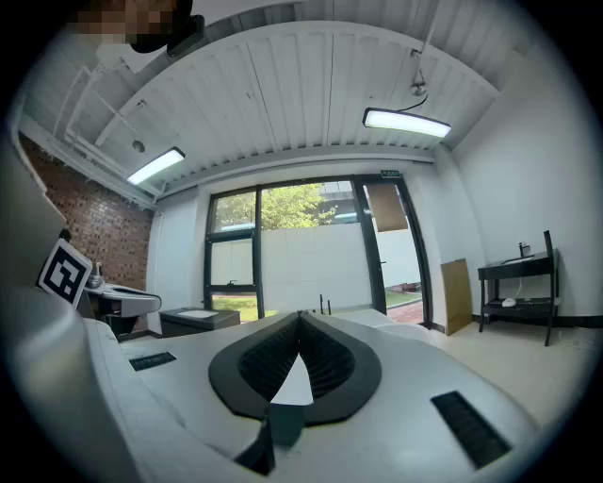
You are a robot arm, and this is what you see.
How far does the camera sit from the point seen at (195, 321)?
=> Estimated at 1.40 m.
Are the camera and the point at (180, 323) less than 0.73 m apart?
=> no
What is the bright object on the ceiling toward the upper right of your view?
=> It is a long rectangular ceiling light that is switched on.
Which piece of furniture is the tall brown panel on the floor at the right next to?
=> The black desk-like stand
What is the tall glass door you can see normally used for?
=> It is used for going in and out of the room.
